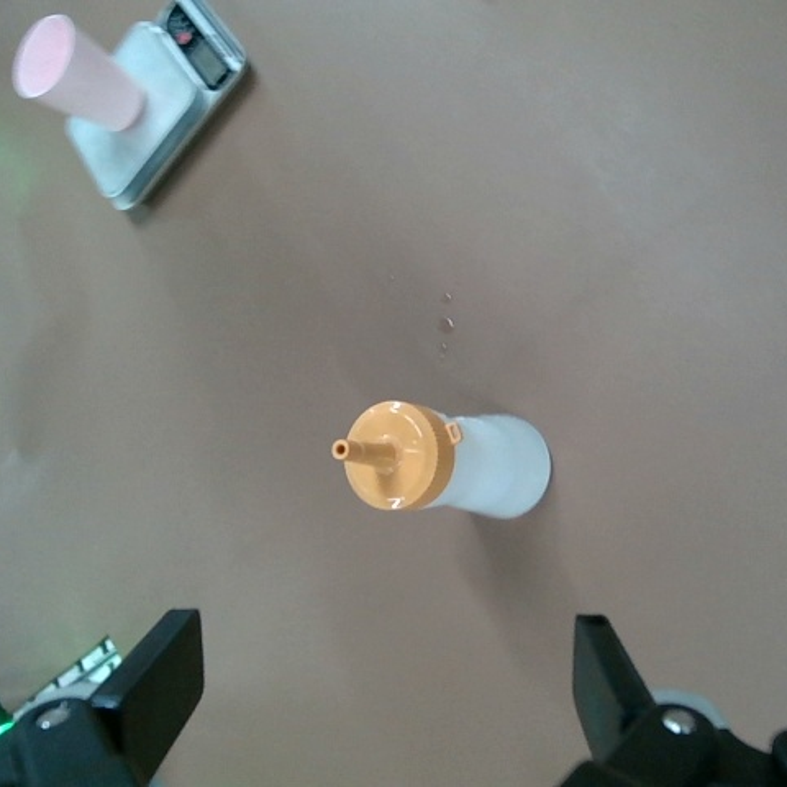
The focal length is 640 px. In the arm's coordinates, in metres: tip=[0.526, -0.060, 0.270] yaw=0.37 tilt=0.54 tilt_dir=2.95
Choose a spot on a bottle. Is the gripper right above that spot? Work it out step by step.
Bottle: pixel (463, 461)
Spot straight below the gripper: (608, 548)
Gap right in the image ~ -0.043 m
Gap up in the image ~ 0.051 m
Image right, in the arm's axes = (cos(yaw), sin(yaw)) = (cos(0.37), sin(0.37)) = (0.932, 0.362)
Image up, in the arm's axes = (-sin(yaw), cos(yaw)) = (-0.362, 0.932)
Move = gap right * image right + gap up * image up = -0.043 * (0.932, 0.362) + 0.051 * (-0.362, 0.932) = (-0.059, 0.032) m
Target = tip + move = (0.526, -0.060) + (-0.059, 0.032) = (0.467, -0.028) m
Distance to move = sqrt((-0.059)**2 + 0.032**2) = 0.067 m
Lined up (within 0.02 m)? 0.067 >= 0.02, so no
